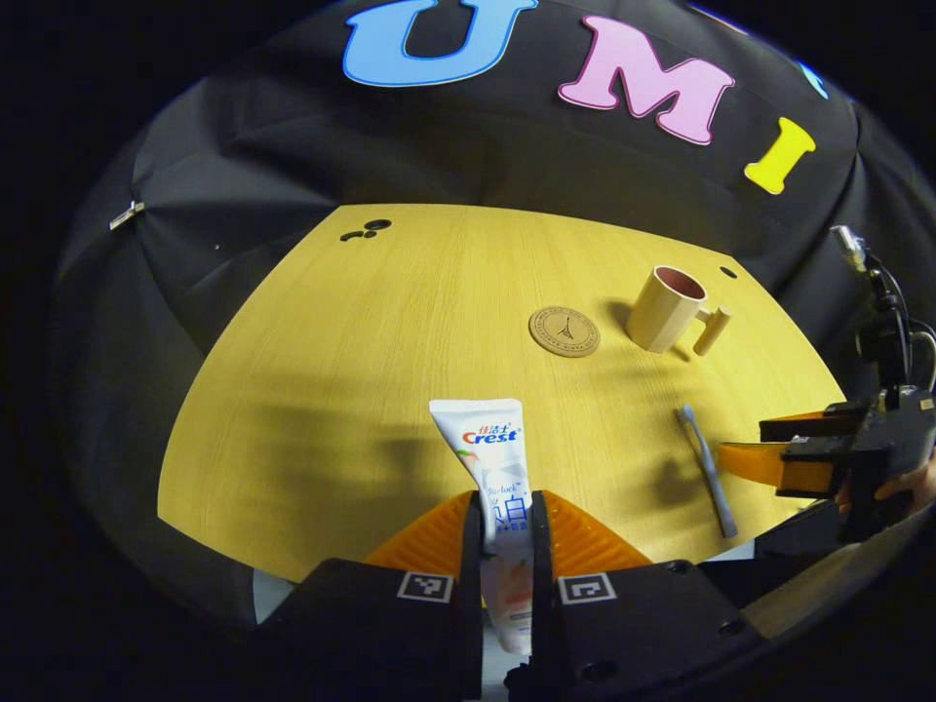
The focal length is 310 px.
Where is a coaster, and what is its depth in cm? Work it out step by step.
Location: (562, 328)
Endpoints: (532, 316), (596, 347)
Apparent size = √((596 - 532)² + (347 - 316)²) = 71 px
Real size ≈ 9.3 cm
Depth = focal length × real size / apparent size = 310 × 9.3 / 71 = 40.6 cm
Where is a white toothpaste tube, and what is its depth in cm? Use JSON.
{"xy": [479, 422], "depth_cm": 12.9}
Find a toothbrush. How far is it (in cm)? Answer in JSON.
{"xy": [687, 410], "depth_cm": 31.9}
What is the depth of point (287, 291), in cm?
36.9
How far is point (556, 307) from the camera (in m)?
0.418
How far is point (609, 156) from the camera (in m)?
0.499
